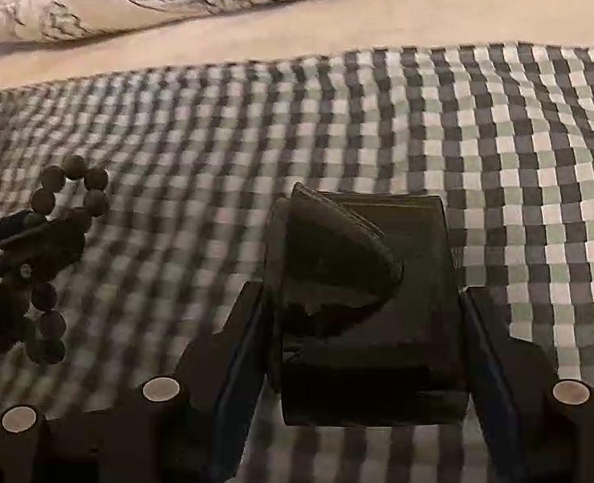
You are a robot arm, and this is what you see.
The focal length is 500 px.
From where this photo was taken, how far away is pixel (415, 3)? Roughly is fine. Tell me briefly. Looks like 34 centimeters.
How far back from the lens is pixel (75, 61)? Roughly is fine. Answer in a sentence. The camera is 42 centimeters from pixel (75, 61).
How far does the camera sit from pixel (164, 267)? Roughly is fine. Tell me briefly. Approximately 26 centimeters.
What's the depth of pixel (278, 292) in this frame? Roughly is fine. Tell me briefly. 12 centimeters.
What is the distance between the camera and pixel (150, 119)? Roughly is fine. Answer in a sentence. I'd say 33 centimeters.
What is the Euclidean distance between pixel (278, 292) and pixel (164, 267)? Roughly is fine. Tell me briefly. About 15 centimeters apart.
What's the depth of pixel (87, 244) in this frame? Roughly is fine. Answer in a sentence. Pixel (87, 244) sits about 27 centimeters away.
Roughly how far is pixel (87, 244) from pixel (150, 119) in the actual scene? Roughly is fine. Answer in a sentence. I'd say 11 centimeters.
